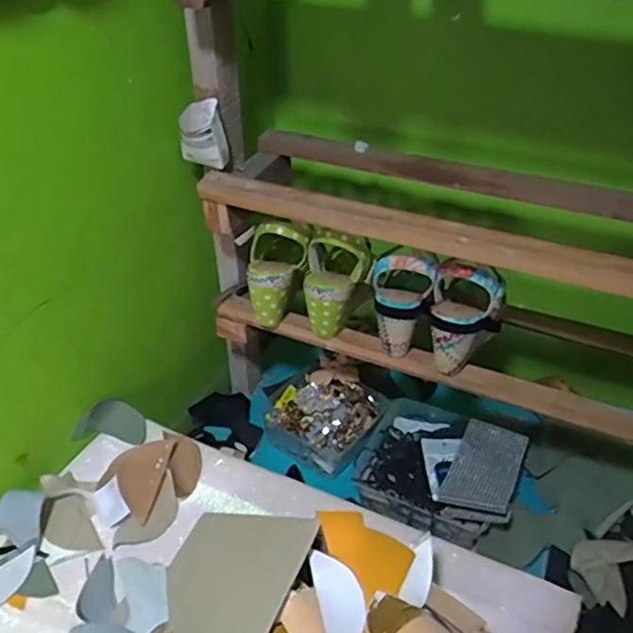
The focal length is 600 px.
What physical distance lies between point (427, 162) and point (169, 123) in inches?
13.58

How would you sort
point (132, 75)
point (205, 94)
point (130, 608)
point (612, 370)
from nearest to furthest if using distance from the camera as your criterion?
1. point (130, 608)
2. point (132, 75)
3. point (205, 94)
4. point (612, 370)

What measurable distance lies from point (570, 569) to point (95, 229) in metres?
0.76

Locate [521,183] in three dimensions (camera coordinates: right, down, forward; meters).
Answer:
(0.262, -0.169, 0.765)

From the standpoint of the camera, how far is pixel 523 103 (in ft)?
3.30

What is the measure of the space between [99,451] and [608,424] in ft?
2.11

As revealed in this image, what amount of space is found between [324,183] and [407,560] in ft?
2.24

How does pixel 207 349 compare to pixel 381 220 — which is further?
pixel 207 349

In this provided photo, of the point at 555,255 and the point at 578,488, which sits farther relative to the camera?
the point at 578,488

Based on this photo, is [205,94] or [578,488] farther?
[578,488]

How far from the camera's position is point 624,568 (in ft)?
2.65

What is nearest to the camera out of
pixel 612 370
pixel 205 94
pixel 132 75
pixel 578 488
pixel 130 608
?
pixel 130 608

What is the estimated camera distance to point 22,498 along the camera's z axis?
2.250ft

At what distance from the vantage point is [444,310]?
72.0 centimetres

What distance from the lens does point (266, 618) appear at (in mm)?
555

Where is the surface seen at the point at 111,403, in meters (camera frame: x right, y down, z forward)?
(-0.286, 0.122, 0.837)

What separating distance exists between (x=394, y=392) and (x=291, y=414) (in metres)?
0.25

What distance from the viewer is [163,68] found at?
738 millimetres

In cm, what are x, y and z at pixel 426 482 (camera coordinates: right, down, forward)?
(15.8, 23.8, 86.1)

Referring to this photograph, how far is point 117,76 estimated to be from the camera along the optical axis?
2.252ft

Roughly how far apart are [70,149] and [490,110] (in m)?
0.73

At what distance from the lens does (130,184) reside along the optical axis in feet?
2.53

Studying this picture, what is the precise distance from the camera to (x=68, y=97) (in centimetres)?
63.4
